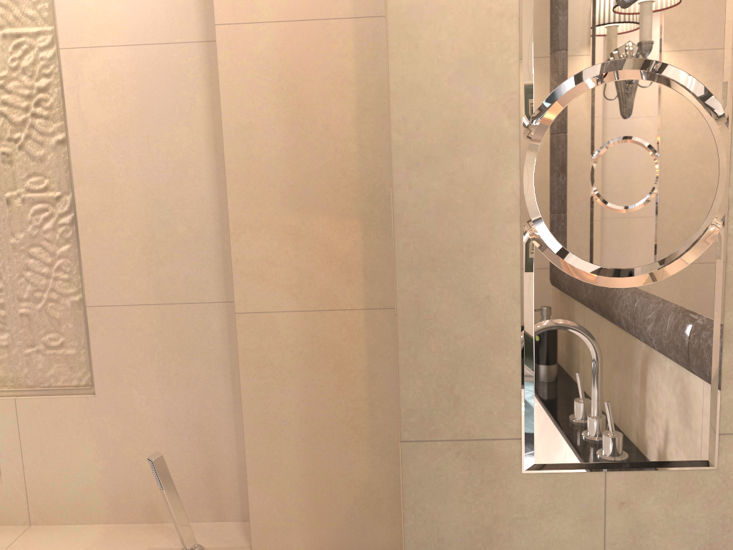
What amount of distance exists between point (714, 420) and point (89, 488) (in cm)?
157

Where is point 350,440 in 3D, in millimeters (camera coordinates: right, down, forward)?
(-38, 393, 1505)

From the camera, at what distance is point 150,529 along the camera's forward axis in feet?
5.53

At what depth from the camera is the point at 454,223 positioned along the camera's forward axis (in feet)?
2.19

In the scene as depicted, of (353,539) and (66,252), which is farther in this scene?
(66,252)

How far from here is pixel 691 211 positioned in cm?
65

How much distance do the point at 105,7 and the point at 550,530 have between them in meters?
1.49

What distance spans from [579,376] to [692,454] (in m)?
0.15

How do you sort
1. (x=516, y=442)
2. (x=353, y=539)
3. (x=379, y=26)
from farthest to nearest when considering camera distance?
(x=353, y=539), (x=379, y=26), (x=516, y=442)

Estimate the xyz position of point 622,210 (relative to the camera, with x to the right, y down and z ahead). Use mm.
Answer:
(264, -67, 654)

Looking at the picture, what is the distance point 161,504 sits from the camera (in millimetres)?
1707

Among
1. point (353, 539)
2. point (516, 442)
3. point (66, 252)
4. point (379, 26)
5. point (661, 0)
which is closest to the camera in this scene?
point (661, 0)

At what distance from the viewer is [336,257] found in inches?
56.8

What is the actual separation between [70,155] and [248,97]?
52 centimetres

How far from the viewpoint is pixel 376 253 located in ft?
4.72

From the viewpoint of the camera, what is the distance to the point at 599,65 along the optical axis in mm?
635

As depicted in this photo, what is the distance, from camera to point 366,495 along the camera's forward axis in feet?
5.00

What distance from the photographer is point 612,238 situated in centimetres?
66

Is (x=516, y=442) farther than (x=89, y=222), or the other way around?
(x=89, y=222)

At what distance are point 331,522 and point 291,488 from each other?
128 mm

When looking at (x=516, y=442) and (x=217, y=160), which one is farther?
(x=217, y=160)

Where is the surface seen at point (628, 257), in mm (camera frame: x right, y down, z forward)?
(273, -18, 661)

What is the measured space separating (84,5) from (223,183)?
21.0 inches
